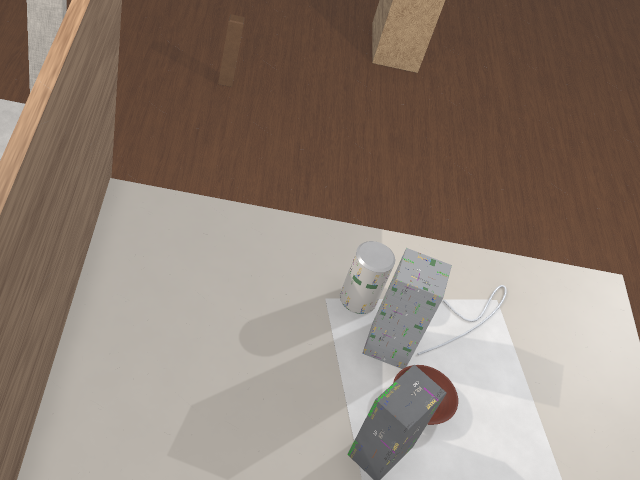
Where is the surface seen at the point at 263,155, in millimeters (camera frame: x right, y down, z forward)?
(-187, -279, 2818)

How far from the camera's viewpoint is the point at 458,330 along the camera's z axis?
58.26 inches

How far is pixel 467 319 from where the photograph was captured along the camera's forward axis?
4.909 feet

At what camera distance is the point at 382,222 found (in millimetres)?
2733

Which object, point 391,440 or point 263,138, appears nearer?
point 391,440

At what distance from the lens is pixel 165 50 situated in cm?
307.1

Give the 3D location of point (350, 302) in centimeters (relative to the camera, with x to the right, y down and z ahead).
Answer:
(5.1, 10.5, 143.6)

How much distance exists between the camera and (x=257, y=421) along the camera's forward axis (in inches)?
50.24

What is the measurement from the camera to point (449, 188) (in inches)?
114.77

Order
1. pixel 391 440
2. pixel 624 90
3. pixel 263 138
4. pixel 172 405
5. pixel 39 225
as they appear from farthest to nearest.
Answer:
pixel 624 90 → pixel 263 138 → pixel 172 405 → pixel 391 440 → pixel 39 225

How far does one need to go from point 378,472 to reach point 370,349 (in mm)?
219

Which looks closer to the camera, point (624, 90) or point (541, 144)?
point (541, 144)

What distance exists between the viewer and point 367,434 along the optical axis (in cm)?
120.9

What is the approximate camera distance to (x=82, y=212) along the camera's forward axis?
1.279 metres

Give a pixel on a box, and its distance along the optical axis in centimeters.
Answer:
[407,308], 129.4 centimeters

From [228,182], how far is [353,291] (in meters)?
1.354

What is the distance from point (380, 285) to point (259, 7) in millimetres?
2246

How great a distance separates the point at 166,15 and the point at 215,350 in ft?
7.115
